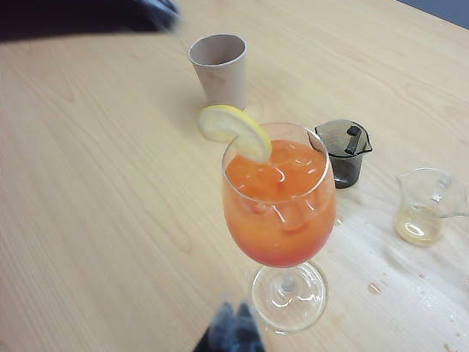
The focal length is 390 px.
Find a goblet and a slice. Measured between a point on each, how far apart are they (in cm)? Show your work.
Goblet: at (280, 203), depth ~ 22.1 cm
Slice: at (235, 130), depth ~ 23.5 cm
Gap across the image ~ 5.0 cm
Depth gap = 23.5 - 22.1 = 1.4 cm
Distance = sqrt(gap across the image**2 + depth gap**2) = sqrt(5.0**2 + 1.4**2) = 5.2 cm
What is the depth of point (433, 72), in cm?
59.1
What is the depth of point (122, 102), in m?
0.59
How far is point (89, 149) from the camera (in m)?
0.53
